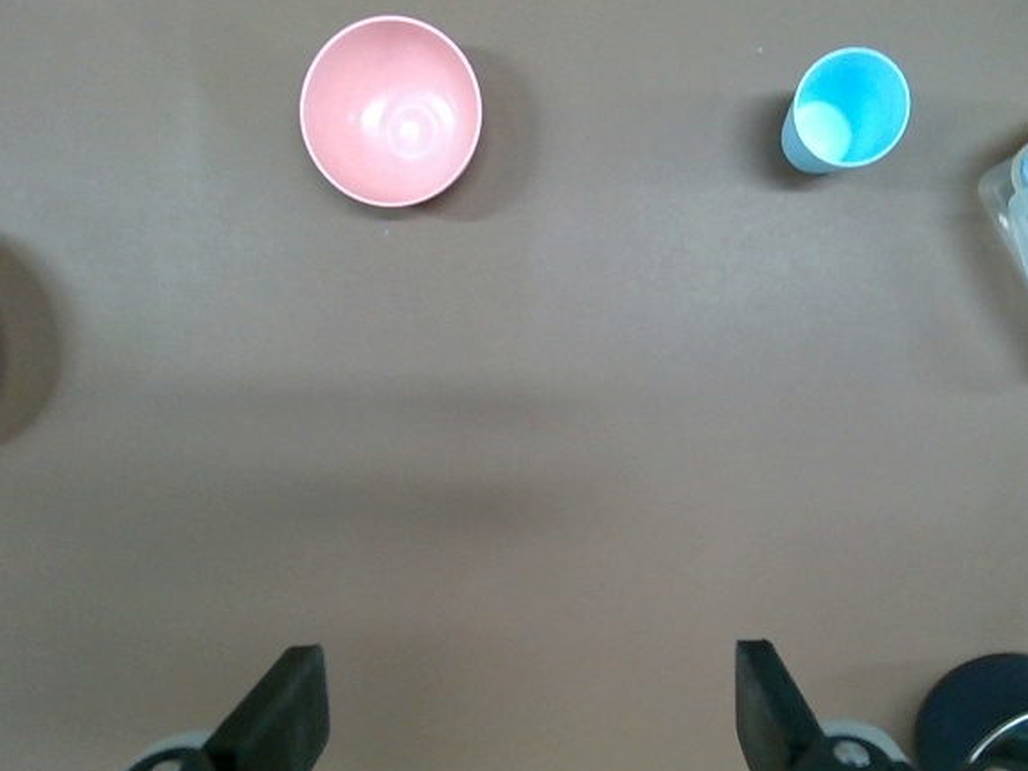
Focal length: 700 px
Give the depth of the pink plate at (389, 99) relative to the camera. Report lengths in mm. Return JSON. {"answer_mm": 548}
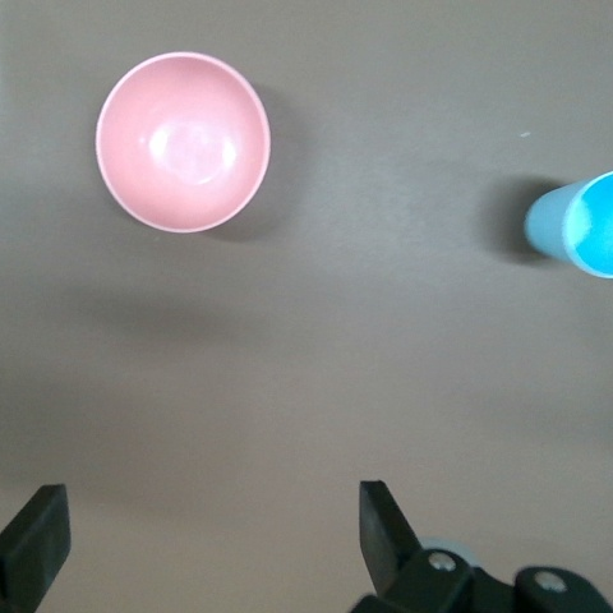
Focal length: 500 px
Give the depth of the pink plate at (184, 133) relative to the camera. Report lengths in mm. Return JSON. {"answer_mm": 427}
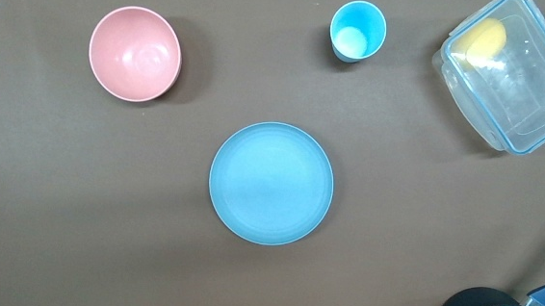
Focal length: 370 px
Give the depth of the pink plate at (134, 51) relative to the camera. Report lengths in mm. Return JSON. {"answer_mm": 586}
